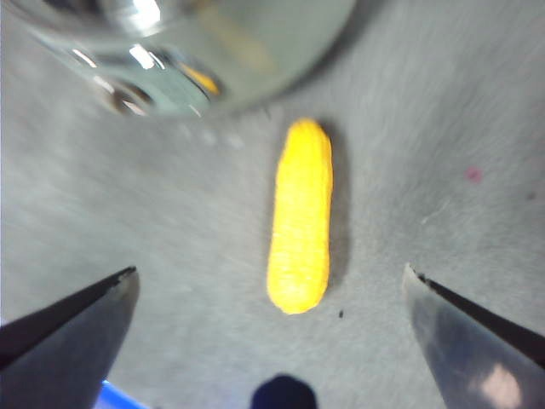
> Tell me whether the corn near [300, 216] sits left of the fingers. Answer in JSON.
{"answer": false}
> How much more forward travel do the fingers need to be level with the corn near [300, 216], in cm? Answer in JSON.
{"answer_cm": 12.6}
